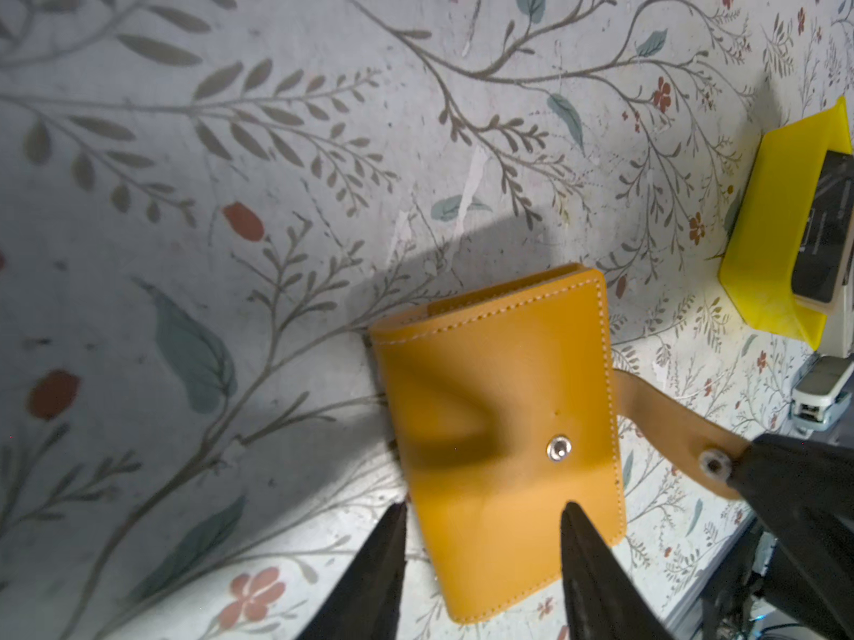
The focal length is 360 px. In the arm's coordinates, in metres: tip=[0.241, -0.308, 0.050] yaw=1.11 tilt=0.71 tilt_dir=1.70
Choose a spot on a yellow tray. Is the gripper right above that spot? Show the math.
Yellow tray: pixel (757, 267)
Going straight down, the gripper lands at: (440, 492)
Offset right in the picture ≈ 0.213 m
Offset up in the picture ≈ 0.068 m
Picture right, in the arm's axes = (cos(yaw), sin(yaw)) = (cos(1.11), sin(1.11)) = (0.445, 0.896)
Picture up, in the arm's axes = (-sin(yaw), cos(yaw)) = (-0.896, 0.445)
Move = offset right * picture right + offset up * picture up = 0.213 * (0.445, 0.896) + 0.068 * (-0.896, 0.445) = (0.034, 0.221) m
Target = tip + move = (0.241, -0.308) + (0.034, 0.221) = (0.275, -0.087) m
Length of the move = sqrt(0.034^2 + 0.221^2) = 0.224 m
Lined up (within 0.02 m)? 0.224 >= 0.02, so no
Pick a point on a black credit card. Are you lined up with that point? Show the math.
Black credit card: pixel (818, 262)
Going straight down, the gripper lands at: (440, 492)
Offset right in the picture ≈ 0.250 m
Offset up in the picture ≈ 0.070 m
Picture right, in the arm's axes = (cos(yaw), sin(yaw)) = (cos(1.11), sin(1.11)) = (0.445, 0.896)
Picture up, in the arm's axes = (-sin(yaw), cos(yaw)) = (-0.896, 0.445)
Move = offset right * picture right + offset up * picture up = 0.250 * (0.445, 0.896) + 0.070 * (-0.896, 0.445) = (0.049, 0.255) m
Target = tip + move = (0.241, -0.308) + (0.049, 0.255) = (0.290, -0.053) m
Length of the move = sqrt(0.049^2 + 0.255^2) = 0.260 m
Lined up (within 0.02 m)? 0.260 >= 0.02, so no
